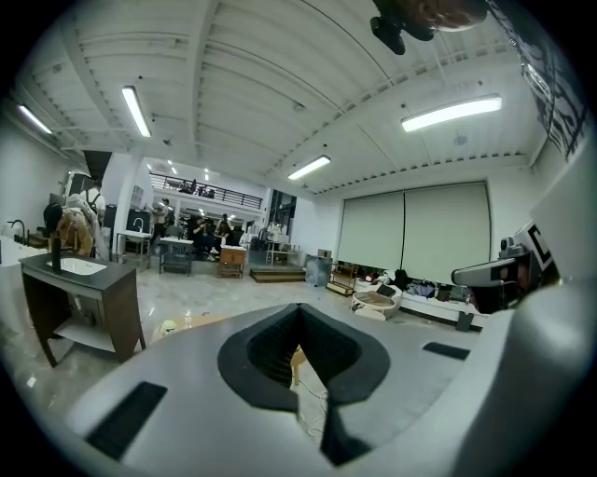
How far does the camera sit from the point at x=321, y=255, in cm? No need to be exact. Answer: The camera is 431 cm from the point at x=321, y=255.
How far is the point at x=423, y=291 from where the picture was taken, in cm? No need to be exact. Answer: I'd estimate 200 cm.
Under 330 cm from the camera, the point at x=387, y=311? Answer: Yes.
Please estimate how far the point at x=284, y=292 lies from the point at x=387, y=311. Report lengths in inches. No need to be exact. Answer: roughly 79 in
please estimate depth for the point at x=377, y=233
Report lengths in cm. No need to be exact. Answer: 319 cm, roughly.
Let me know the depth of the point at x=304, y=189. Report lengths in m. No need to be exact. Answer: The camera is 4.55 m from the point at x=304, y=189.
